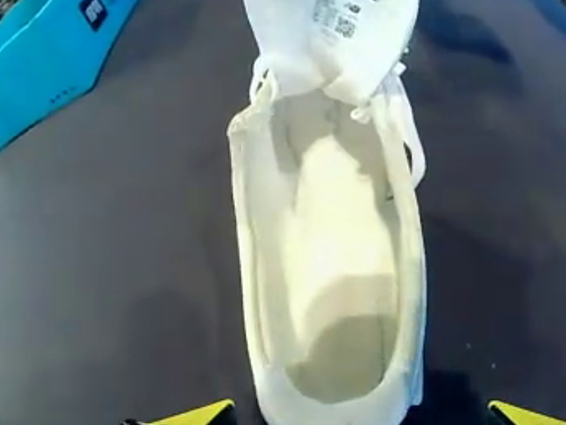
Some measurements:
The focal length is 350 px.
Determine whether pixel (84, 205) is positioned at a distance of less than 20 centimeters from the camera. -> Nope.
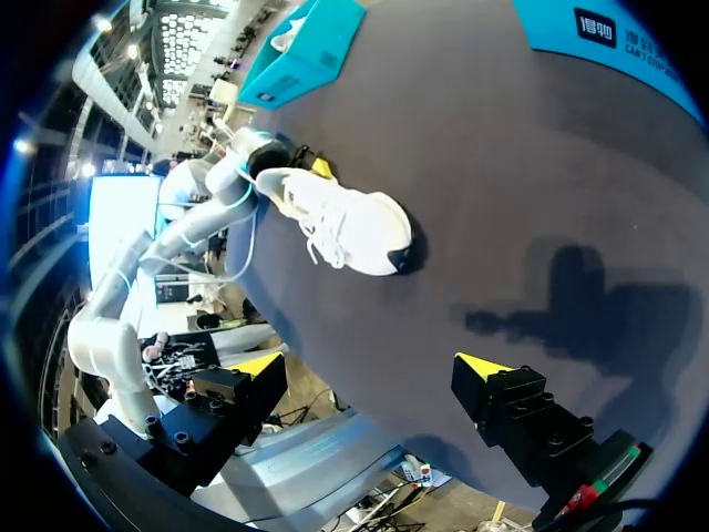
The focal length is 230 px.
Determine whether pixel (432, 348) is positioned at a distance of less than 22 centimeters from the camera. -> Nope.
